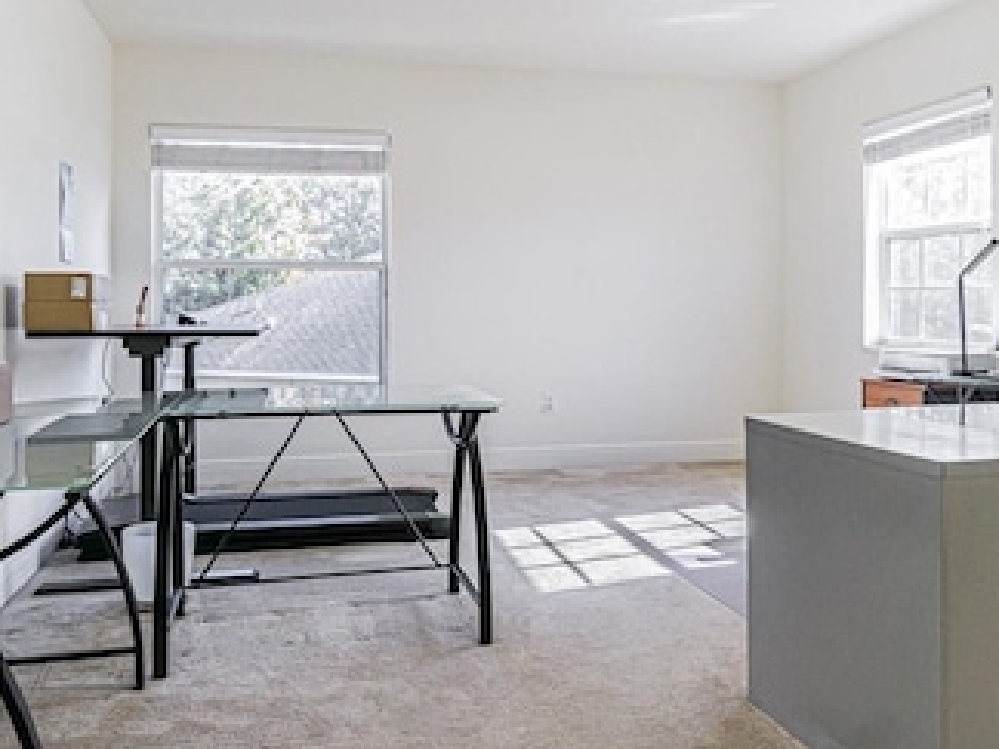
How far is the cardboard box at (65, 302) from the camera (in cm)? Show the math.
Opposite edges: (20, 302), (99, 302)
True size ≈ 30.1 cm
Size in the image = 99 − 20 = 79 px
Focal length ≈ 910 px
Distance = focal length × true size / size in the image = 910 × 30.1 / 79 = 346.7 cm
